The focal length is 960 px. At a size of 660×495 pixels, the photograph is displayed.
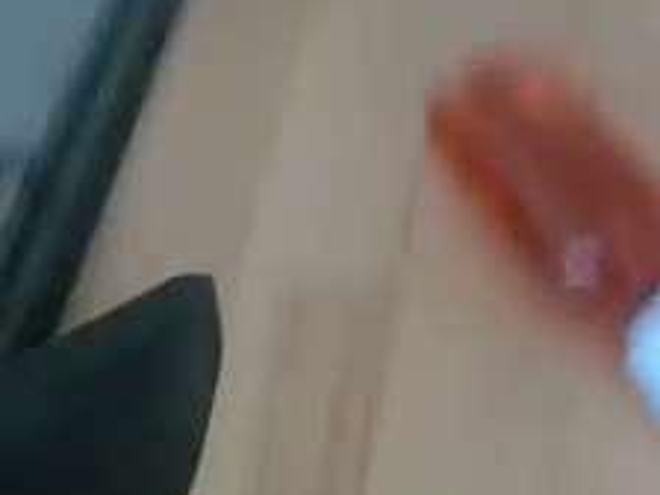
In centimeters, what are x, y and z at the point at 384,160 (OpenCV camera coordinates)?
(1.8, -2.7, 29.0)

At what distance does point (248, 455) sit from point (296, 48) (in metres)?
0.139

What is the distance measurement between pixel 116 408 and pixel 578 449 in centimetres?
17.0

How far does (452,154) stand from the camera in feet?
0.895

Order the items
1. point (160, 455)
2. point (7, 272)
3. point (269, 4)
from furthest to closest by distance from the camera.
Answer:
point (269, 4) → point (7, 272) → point (160, 455)

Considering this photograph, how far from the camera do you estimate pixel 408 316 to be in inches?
10.30

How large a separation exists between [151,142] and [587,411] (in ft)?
0.535

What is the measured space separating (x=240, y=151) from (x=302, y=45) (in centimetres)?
4.6

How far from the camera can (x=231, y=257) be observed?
0.286 meters

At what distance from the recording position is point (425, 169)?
0.285m

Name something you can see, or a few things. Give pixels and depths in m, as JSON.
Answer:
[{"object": "bottle", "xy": [576, 231], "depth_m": 0.237}]

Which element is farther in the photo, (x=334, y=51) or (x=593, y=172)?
(x=334, y=51)

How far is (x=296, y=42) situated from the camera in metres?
0.324

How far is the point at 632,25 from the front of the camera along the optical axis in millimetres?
294

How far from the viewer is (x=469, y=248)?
0.877ft

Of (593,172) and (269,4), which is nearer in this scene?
(593,172)

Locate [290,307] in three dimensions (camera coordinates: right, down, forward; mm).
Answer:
(-10, 16, 272)

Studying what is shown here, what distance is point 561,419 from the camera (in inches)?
9.33
